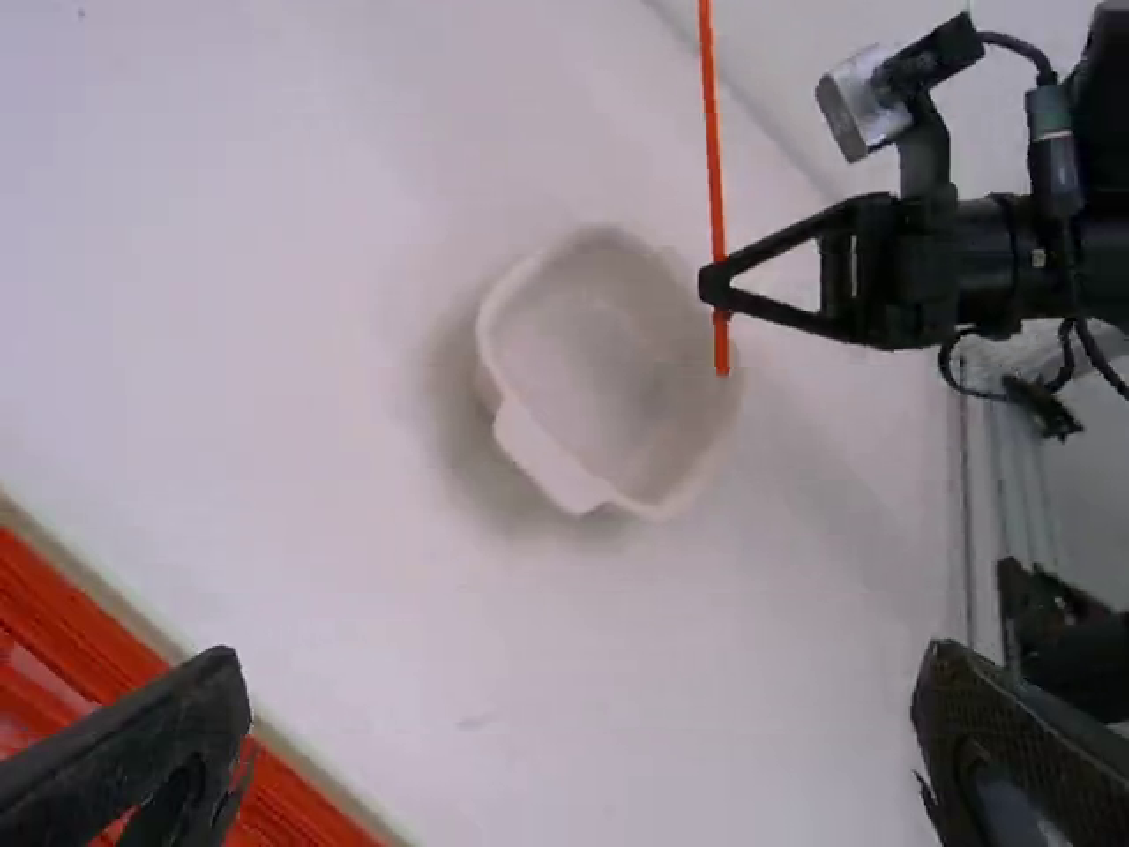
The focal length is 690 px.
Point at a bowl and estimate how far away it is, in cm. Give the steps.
Pixel: (600, 378)
Edge pixels: (535, 255), (673, 513)
Span in the image = sqrt((673 - 535)^2 + (513 - 255)^2) = 293 px
True span: about 15.8 cm
Distance = focal length * true span / span in the image = 690 * 15.8 / 293 = 37.2 cm
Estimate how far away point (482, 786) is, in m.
0.26
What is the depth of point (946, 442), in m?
0.71
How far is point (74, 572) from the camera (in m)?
0.21
